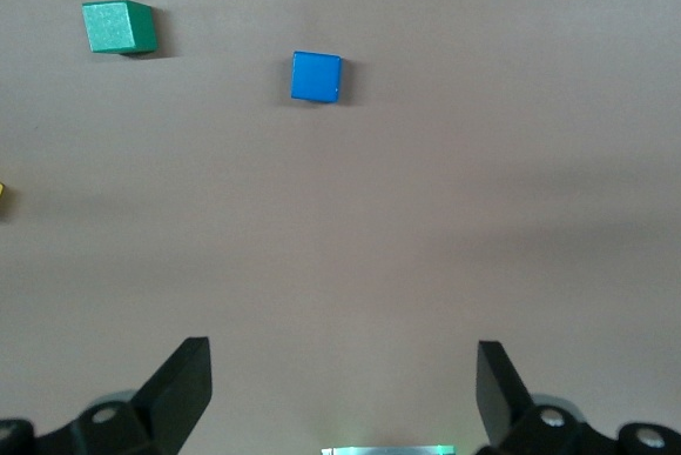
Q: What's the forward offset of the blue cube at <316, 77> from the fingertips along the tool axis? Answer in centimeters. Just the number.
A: 33.9
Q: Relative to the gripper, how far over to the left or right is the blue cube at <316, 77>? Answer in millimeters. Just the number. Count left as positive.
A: 52
